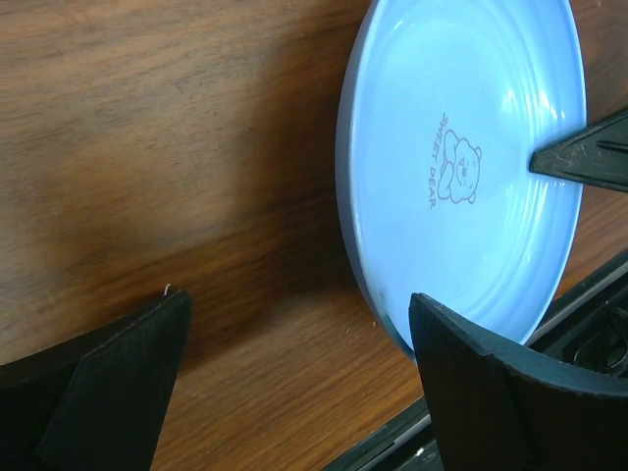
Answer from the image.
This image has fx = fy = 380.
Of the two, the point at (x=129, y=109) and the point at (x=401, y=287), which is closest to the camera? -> The point at (x=129, y=109).
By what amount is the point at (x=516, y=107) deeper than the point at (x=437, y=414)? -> 10.6cm.
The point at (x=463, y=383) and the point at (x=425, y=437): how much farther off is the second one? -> 16.1cm.
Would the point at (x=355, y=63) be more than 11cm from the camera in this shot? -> Yes.
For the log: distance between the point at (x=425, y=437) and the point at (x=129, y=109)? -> 25.7cm.
